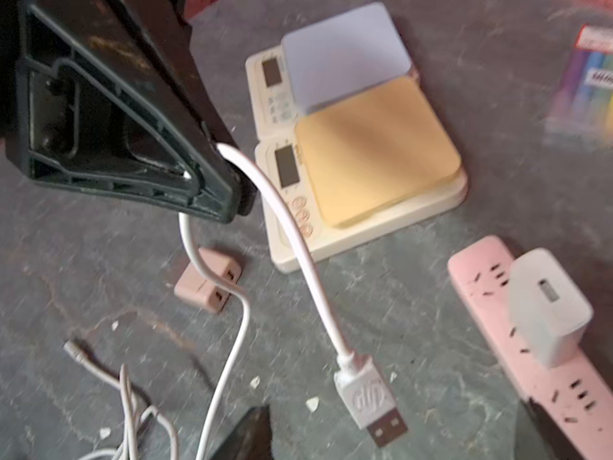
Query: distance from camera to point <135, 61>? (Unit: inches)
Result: 5.7 inches
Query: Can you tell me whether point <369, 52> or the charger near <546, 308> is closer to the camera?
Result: the charger near <546, 308>
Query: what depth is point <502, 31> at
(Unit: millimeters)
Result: 453 millimeters
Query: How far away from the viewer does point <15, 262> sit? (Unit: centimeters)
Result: 49.9 centimeters
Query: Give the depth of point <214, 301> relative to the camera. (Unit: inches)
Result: 15.0 inches
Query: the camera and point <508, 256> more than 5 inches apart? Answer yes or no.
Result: yes
